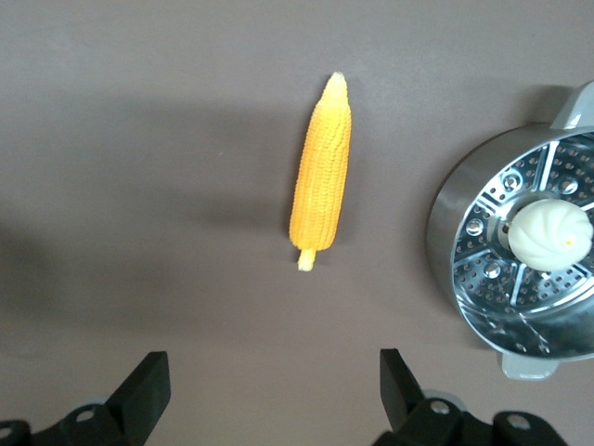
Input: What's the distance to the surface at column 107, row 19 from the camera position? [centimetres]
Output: Roughly 35.2 cm
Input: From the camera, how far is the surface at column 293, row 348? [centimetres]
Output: Roughly 46.7 cm
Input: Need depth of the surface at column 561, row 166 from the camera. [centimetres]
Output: Roughly 38.3 cm
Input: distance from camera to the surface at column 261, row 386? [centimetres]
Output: Roughly 48.8 cm
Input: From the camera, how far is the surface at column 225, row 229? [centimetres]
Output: Roughly 41.8 cm
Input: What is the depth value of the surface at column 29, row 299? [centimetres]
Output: Roughly 45.6 cm
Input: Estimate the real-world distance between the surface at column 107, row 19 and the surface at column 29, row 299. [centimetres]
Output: Roughly 35.2 cm
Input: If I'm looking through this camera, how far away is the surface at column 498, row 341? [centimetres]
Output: Roughly 37.7 cm
